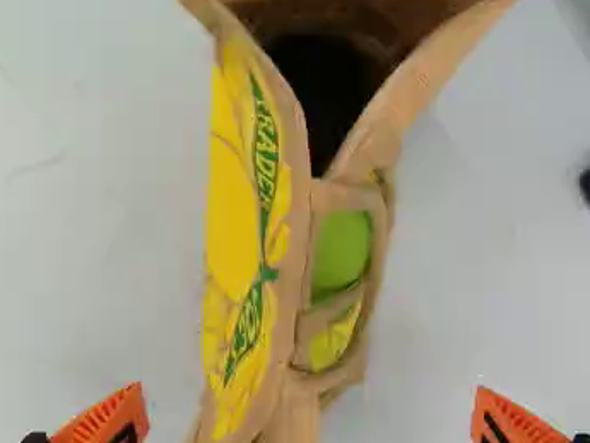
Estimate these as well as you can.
* **distance between point (546, 101) and the bag near (295, 276):** 0.471 meters
* **the bag near (295, 276) distance from lens:** 0.286 meters
* **farther one between point (445, 59) and point (385, 433):** point (385, 433)
* **depth reading for point (70, 394):** 0.575 meters
* **point (541, 11) distance from viewpoint:** 0.563 meters
* **measured depth of point (274, 423):** 0.308 meters
